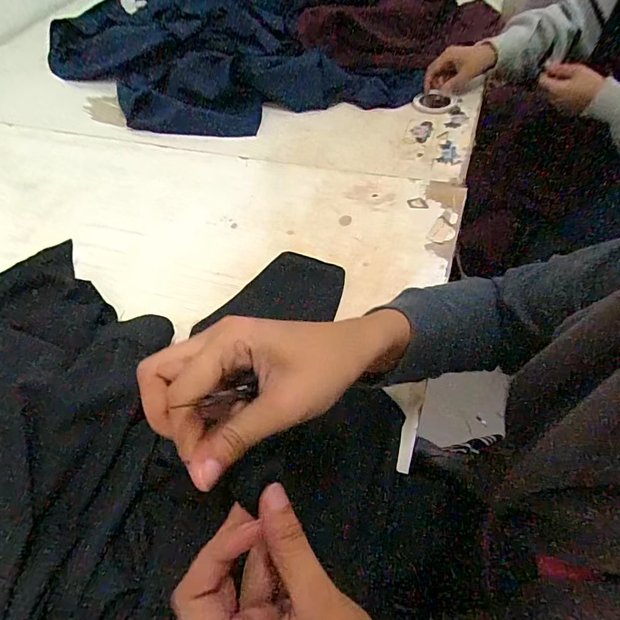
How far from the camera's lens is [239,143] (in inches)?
29.34

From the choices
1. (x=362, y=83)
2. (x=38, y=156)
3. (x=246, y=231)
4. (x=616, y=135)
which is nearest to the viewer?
(x=246, y=231)

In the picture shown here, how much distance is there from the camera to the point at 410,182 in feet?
2.09

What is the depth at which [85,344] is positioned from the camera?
0.47 m

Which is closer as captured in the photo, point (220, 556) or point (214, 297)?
point (220, 556)

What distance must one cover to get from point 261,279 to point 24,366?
0.27 m

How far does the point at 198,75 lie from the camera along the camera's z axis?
33.76 inches

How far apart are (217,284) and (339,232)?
18.1 cm

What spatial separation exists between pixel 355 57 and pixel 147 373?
85.7 centimetres

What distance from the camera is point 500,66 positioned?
2.470 ft

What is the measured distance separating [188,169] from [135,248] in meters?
0.18

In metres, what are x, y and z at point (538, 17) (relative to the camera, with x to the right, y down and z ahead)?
(0.401, -0.511, 0.749)

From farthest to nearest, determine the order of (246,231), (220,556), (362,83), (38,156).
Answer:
1. (362,83)
2. (38,156)
3. (246,231)
4. (220,556)

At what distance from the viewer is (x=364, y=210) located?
60.9 centimetres

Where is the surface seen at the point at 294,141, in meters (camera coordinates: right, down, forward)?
(-0.026, -0.290, 0.735)

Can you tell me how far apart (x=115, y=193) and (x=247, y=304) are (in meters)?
0.33

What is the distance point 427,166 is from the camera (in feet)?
2.17

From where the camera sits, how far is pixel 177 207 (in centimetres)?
64.7

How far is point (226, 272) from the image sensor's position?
1.859 feet

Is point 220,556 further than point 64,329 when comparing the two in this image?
No

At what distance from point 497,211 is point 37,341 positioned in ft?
2.24

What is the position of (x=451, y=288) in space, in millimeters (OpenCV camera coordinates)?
(135, -20, 406)
